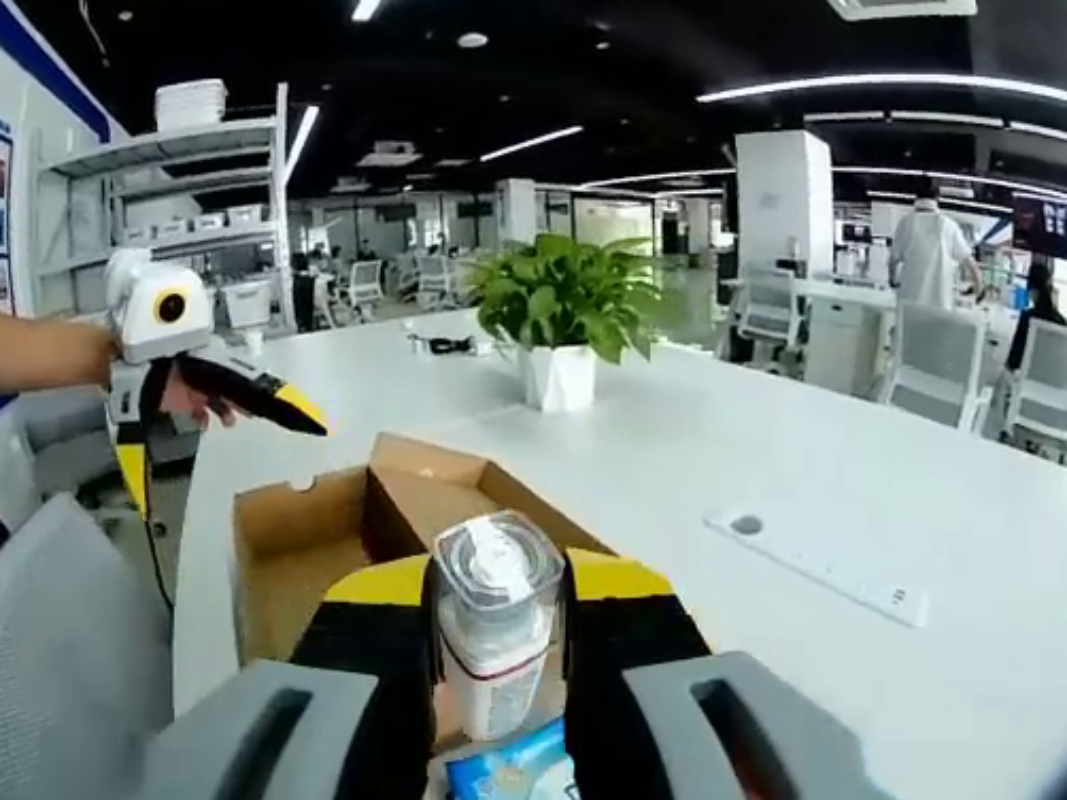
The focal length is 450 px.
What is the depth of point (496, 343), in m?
1.336
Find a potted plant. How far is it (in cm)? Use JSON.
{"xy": [566, 298], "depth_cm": 74.9}
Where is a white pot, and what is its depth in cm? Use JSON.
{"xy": [555, 373], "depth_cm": 79.1}
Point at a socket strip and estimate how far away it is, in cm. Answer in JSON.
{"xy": [825, 571], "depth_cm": 33.7}
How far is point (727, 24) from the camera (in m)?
2.332
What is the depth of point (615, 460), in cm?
62.9
